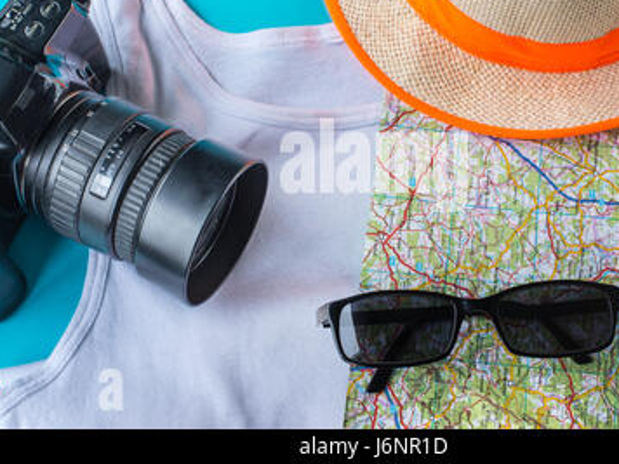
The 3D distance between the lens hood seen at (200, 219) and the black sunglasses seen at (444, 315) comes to 4.9 inches.
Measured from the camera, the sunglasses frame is 20.2 inches away.
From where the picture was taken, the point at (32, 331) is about 21.0 inches away.
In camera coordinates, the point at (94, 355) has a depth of 20.6 inches.
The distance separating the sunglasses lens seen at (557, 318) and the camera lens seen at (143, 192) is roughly 7.9 inches.
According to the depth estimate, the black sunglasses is 20.2 inches from the camera.
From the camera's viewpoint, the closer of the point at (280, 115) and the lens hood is the lens hood.
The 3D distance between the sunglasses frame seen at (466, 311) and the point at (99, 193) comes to 6.9 inches.
